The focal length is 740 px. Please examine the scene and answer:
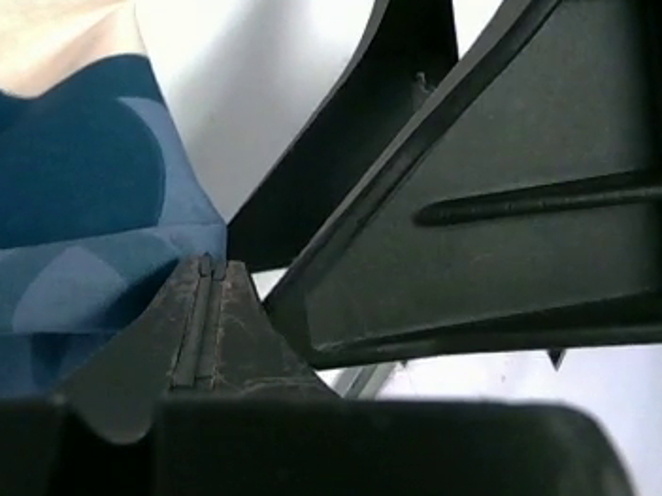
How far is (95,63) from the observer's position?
21.0 cm

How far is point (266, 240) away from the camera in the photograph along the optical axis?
212 millimetres

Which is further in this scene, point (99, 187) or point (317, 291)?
point (99, 187)

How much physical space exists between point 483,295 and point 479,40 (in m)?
0.044

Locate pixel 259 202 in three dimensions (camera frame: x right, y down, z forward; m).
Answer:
(-0.021, -0.013, 0.210)

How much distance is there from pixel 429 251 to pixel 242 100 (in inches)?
7.15

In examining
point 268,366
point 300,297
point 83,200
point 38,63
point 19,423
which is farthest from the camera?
point 38,63

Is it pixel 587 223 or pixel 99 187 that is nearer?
pixel 587 223

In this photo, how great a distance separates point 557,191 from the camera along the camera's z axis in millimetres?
130

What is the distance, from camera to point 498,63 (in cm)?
12.2

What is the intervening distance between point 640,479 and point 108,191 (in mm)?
540

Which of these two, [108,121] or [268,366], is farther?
[108,121]

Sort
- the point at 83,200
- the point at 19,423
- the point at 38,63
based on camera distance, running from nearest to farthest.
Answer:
the point at 19,423
the point at 83,200
the point at 38,63

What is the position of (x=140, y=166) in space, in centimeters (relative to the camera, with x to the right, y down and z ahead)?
(-4.6, -2.0, 17.4)

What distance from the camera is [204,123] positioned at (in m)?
0.281

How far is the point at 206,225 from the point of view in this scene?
0.167m

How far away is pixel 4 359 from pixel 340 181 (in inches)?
4.03

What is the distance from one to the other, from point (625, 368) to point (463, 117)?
0.478 m

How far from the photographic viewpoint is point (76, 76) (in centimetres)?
20.8

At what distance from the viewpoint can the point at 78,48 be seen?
0.701 ft

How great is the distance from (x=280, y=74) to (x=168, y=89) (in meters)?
0.055

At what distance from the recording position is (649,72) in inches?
5.18

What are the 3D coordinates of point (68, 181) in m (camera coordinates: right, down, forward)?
(-0.064, -0.016, 0.173)
